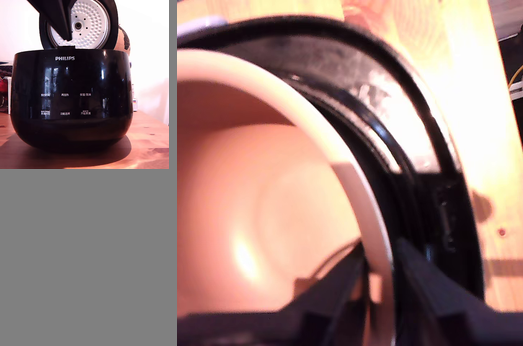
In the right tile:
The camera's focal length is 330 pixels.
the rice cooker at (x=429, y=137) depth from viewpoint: 141 mm
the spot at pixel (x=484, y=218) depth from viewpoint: 276 mm
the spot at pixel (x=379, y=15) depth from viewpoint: 285 mm
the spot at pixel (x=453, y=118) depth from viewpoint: 277 mm
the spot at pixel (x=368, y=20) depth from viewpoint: 287 mm
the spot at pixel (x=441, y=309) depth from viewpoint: 78 mm
